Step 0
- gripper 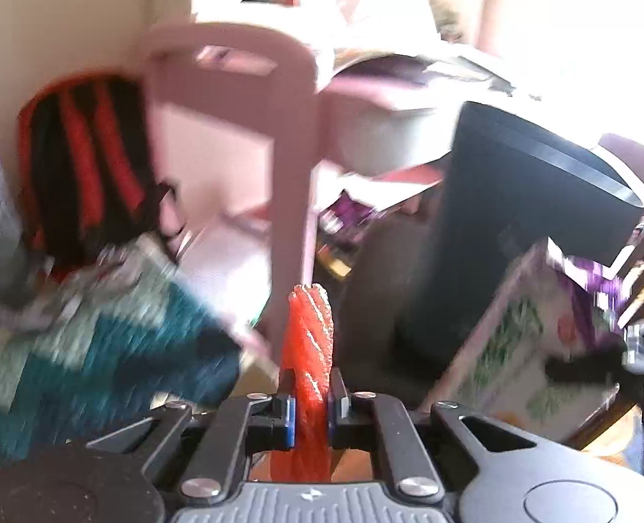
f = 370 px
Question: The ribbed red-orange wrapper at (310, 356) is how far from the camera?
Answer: 125 millimetres.

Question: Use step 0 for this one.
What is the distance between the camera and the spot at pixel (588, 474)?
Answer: 50 millimetres.

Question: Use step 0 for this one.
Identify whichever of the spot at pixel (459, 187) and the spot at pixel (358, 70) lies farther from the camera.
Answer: The spot at pixel (358, 70).

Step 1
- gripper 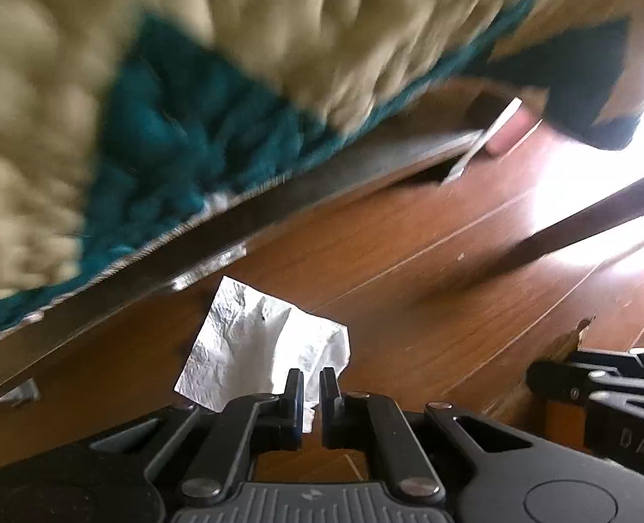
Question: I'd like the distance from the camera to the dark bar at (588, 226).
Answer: 334 millimetres.

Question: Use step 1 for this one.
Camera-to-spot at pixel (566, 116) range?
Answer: 242 millimetres.

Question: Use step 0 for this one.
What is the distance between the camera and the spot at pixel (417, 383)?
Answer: 435 millimetres.

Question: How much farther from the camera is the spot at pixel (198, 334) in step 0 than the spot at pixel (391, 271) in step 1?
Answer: 146 millimetres.

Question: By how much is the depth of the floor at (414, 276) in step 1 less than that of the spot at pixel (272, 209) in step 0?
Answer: 72 millimetres.

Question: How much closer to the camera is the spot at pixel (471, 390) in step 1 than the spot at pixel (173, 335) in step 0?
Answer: 163 millimetres.

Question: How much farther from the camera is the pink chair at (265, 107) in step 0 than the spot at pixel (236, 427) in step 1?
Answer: 339 millimetres.

